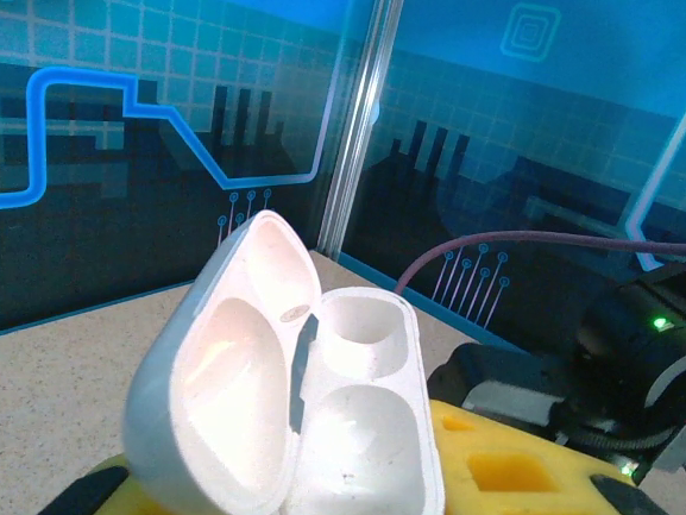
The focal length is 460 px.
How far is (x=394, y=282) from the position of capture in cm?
92.1

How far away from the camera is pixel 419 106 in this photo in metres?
0.825

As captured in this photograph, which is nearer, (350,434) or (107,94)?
(350,434)

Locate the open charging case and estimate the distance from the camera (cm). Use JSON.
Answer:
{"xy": [304, 446], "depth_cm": 6.3}

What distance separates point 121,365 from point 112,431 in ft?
0.320

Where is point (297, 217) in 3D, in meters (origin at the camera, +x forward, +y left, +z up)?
(0.900, 0.087, 0.079)

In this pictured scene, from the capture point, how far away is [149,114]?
58.6cm

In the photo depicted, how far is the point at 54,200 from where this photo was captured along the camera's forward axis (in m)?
0.540

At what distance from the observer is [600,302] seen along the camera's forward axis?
261mm

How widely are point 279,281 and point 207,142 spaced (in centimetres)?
63.6

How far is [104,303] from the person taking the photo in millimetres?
639

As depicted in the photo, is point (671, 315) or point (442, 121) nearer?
point (671, 315)

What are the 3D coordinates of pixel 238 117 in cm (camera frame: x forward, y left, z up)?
(69.5, 15.7, 21.1)

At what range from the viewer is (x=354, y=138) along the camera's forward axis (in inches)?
35.18

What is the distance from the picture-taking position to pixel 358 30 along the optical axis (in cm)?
80.6

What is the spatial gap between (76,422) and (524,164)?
2.262 ft

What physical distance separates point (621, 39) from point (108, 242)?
0.750 meters

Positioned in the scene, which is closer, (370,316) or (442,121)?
(370,316)
